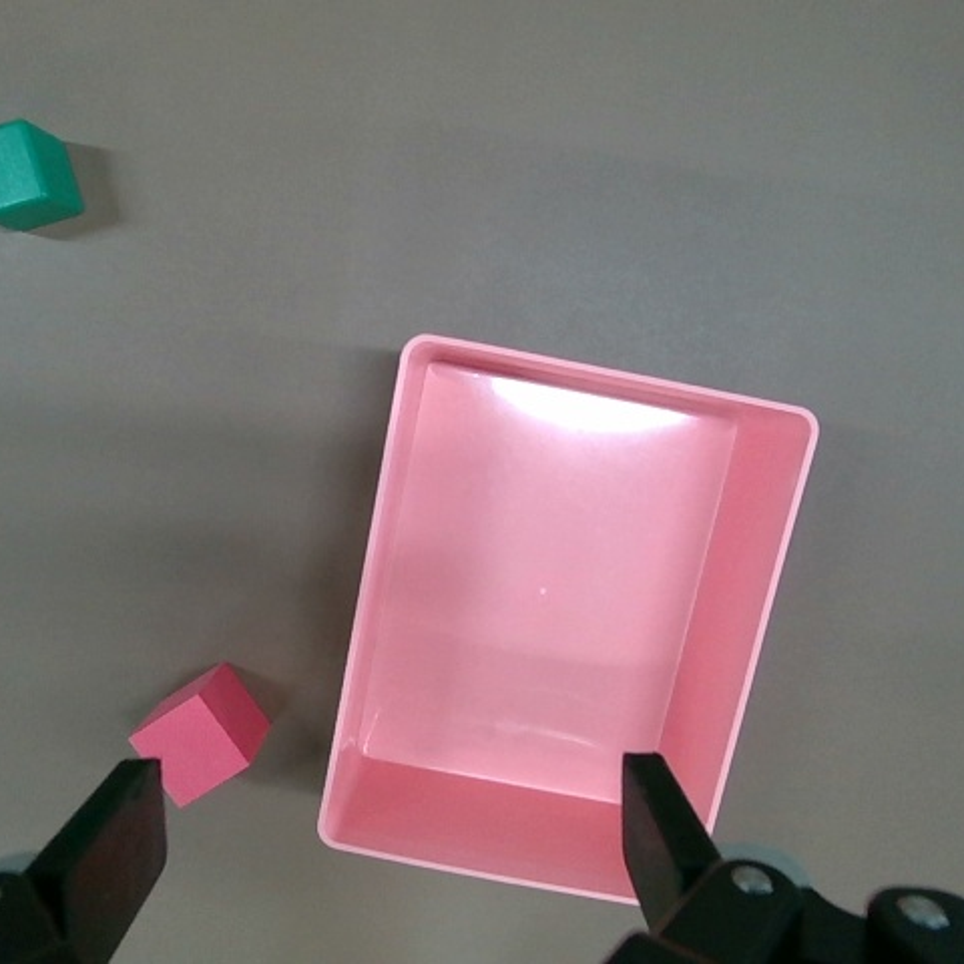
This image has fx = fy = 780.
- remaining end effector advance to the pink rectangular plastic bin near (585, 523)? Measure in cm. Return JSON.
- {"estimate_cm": 38.1}
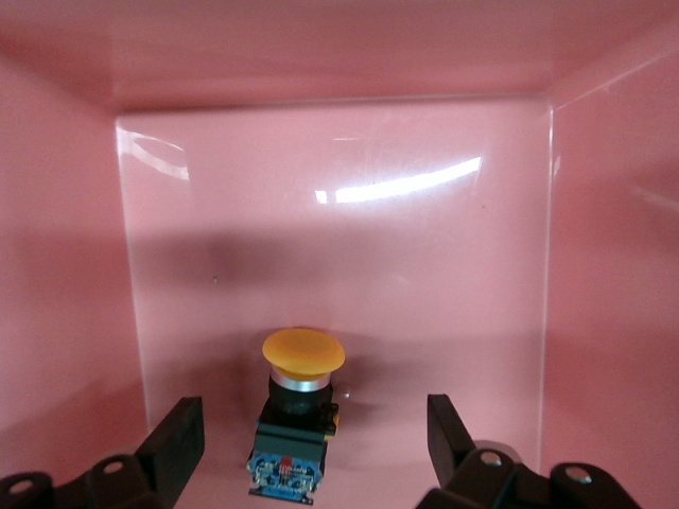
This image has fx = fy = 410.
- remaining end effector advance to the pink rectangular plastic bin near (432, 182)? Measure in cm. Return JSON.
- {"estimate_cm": 5.0}
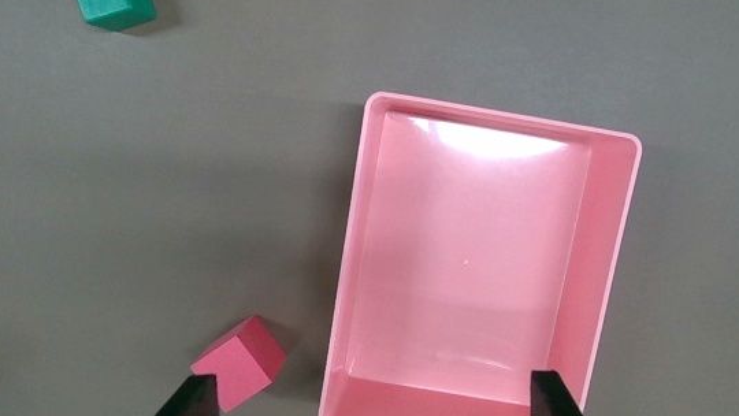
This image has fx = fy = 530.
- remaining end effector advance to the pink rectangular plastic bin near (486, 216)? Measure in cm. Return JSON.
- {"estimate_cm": 39.3}
